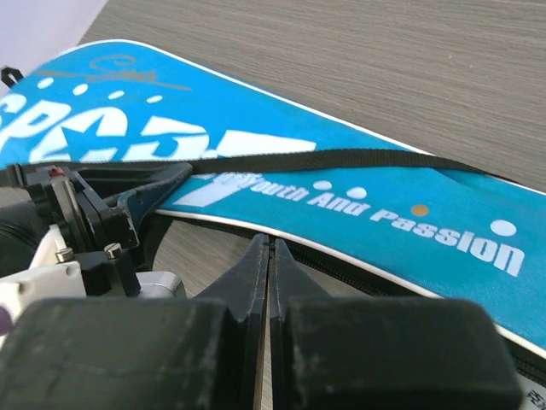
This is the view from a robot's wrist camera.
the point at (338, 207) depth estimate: 218 mm
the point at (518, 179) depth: 252 mm
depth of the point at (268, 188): 234 mm
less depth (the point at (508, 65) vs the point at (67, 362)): the point at (67, 362)
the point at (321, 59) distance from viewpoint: 351 mm
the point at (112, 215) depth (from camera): 150 mm
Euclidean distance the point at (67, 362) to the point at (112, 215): 132 mm
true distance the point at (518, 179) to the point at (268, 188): 191 mm
